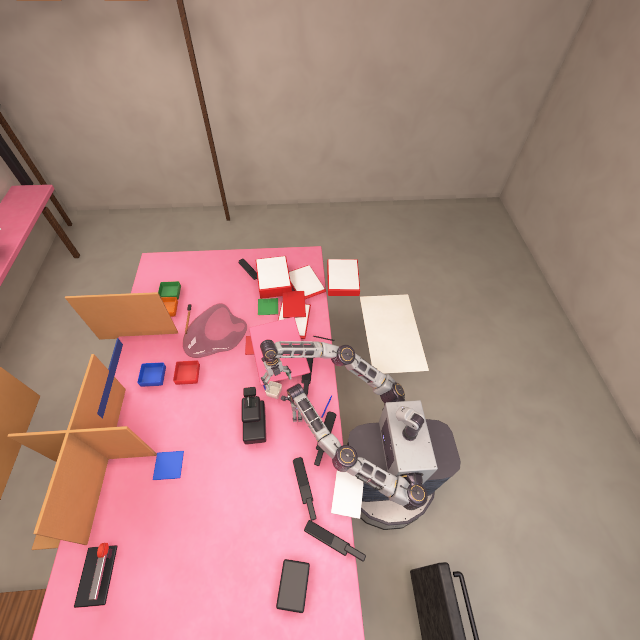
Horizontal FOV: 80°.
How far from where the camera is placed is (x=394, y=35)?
10.264ft

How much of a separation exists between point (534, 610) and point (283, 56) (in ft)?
14.238

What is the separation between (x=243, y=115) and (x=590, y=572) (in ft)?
14.420

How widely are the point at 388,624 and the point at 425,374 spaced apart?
167.5 centimetres

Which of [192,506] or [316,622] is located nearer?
[316,622]

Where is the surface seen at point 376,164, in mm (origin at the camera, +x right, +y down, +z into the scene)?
(609, -1675, 4069)

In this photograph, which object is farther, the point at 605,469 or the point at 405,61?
the point at 405,61

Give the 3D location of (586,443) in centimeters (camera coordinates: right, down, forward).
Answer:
(197.5, 91.5, 280.0)

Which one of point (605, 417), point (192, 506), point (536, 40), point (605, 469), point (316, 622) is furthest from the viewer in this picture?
point (536, 40)

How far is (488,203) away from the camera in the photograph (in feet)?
14.642

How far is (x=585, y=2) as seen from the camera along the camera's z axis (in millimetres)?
3043

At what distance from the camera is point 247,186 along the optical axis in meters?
4.169

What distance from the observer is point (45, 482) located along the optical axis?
8.448ft

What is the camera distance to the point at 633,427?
2850 millimetres

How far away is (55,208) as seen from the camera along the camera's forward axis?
13.198ft

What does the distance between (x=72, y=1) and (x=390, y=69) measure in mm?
2520

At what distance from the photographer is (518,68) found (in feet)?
11.163

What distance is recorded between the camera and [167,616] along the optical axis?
5.182ft

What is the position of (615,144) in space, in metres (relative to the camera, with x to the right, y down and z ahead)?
(2.256, -1.340, 2.885)

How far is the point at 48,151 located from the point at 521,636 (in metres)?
5.355

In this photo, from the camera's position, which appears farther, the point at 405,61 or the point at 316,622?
the point at 405,61

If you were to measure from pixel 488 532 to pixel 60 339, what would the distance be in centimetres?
362.6

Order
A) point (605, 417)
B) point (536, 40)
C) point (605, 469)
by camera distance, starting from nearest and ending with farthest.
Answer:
point (605, 469), point (605, 417), point (536, 40)
